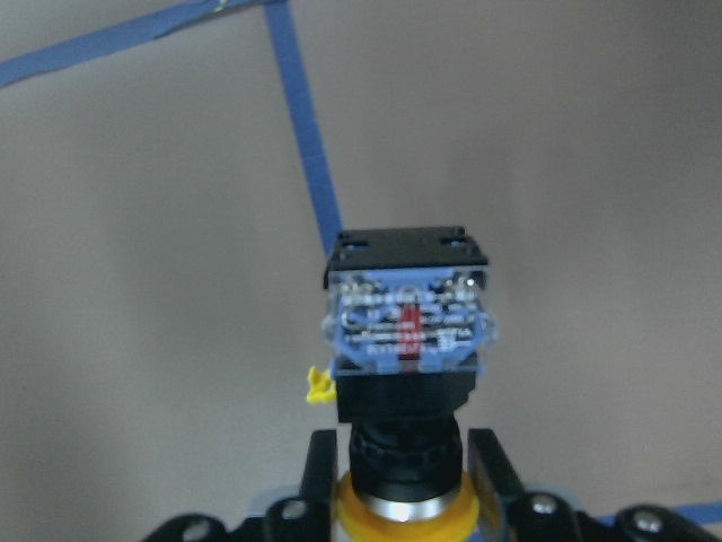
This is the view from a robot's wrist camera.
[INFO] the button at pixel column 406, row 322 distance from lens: 0.108 m
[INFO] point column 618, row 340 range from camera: 0.202 m
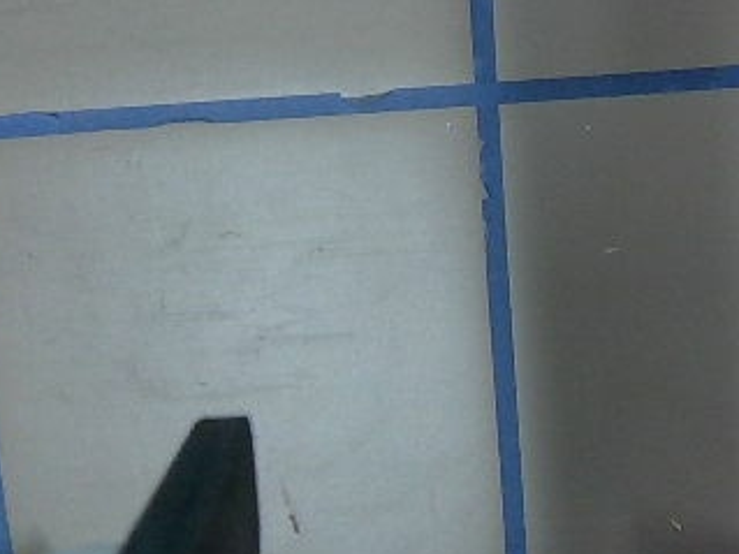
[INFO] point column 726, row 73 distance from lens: 0.449 m
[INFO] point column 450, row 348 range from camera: 0.494 m
